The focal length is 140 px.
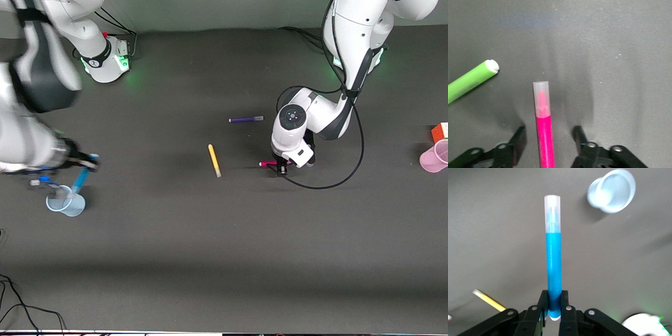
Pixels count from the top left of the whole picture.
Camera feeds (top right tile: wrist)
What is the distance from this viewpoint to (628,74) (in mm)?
143

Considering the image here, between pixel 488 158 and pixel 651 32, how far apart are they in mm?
185

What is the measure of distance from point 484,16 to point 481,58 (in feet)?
0.133

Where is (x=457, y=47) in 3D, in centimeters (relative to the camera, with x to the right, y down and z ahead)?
(-10.4, -3.7, 14.2)

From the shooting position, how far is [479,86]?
14.6 cm

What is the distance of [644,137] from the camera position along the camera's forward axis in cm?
15.1

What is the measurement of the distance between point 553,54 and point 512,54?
0.041 metres

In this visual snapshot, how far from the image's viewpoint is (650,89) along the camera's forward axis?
0.144 m

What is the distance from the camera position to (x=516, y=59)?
0.468 ft

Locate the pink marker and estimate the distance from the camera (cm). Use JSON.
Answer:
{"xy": [543, 131], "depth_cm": 13.9}

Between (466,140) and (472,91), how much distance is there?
5.7 cm

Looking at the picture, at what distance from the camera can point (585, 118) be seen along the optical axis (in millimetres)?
149

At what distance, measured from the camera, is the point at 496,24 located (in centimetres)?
13.9

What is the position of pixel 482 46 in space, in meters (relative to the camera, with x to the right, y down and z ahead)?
(-0.078, -0.038, 0.141)

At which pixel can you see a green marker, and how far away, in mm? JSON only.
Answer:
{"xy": [468, 83], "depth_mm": 134}

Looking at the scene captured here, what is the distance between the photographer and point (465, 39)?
0.141 meters
